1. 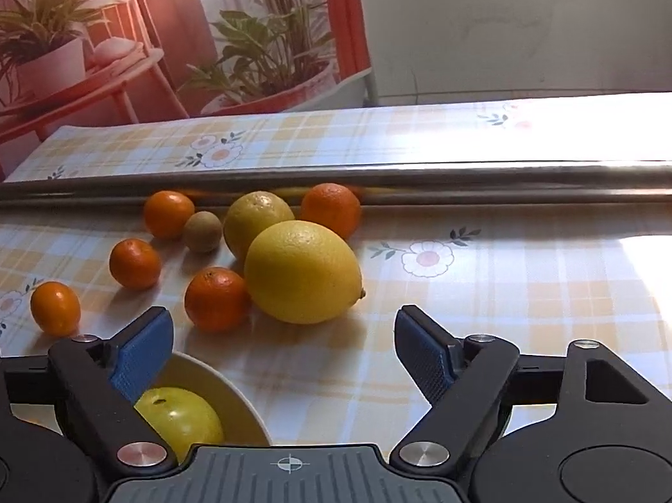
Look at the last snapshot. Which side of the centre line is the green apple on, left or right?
left
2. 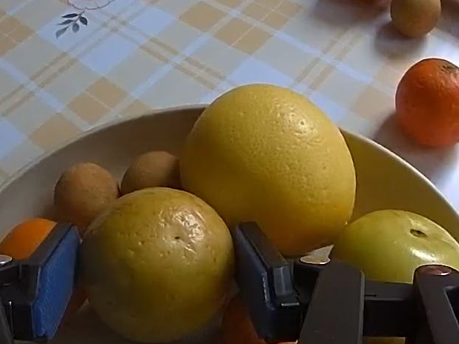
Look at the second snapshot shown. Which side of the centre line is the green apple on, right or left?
right
